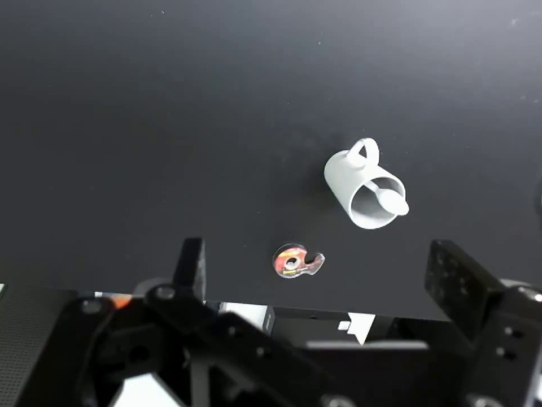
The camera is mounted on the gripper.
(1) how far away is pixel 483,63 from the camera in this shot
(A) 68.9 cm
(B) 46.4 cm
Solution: A
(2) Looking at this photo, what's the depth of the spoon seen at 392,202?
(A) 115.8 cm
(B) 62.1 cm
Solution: B
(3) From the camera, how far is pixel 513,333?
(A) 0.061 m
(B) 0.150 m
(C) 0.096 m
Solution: C
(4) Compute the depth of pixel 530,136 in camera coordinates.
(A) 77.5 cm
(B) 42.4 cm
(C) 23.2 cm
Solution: A
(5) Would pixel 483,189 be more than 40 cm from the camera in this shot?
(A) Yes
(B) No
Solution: A
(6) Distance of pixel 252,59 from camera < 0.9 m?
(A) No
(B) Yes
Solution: B
